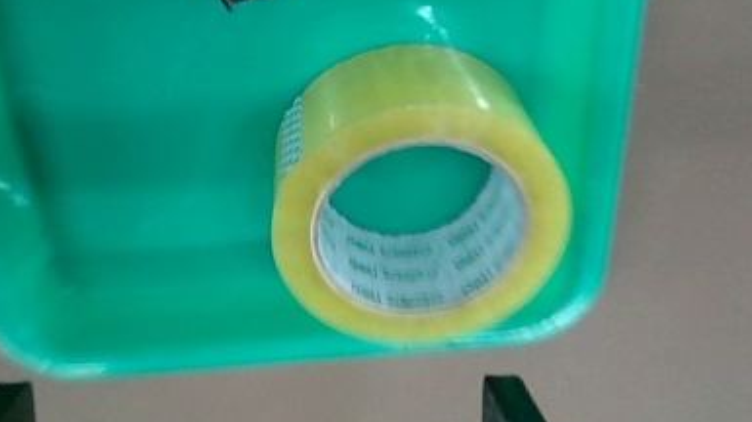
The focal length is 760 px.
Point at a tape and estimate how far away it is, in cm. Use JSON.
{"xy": [442, 284], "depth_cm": 31.0}
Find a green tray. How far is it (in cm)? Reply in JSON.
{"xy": [94, 110], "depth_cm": 30.4}
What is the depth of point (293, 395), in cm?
38.9
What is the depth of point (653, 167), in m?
0.329
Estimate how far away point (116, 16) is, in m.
0.285
